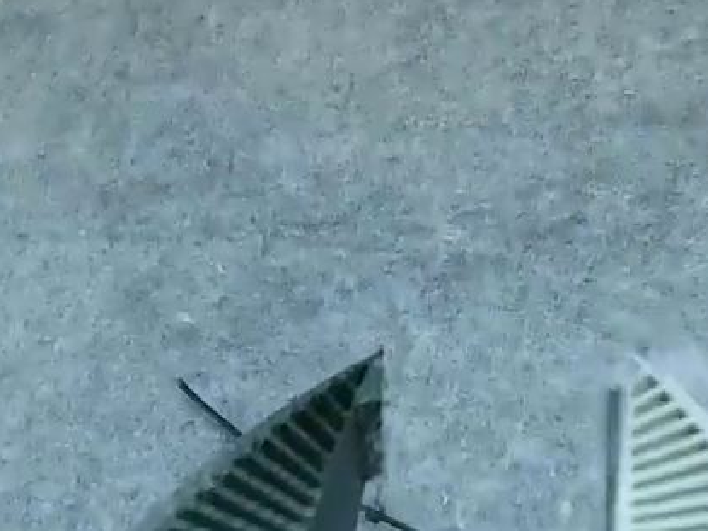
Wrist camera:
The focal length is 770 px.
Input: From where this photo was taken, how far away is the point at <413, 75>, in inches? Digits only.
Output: 9.6
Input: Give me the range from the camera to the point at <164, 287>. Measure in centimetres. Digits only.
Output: 25.9
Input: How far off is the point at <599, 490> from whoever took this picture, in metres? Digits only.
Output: 0.194
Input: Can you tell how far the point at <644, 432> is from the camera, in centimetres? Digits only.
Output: 10.1
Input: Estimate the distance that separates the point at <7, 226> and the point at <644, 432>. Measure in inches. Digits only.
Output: 9.9
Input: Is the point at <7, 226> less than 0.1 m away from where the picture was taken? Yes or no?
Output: no
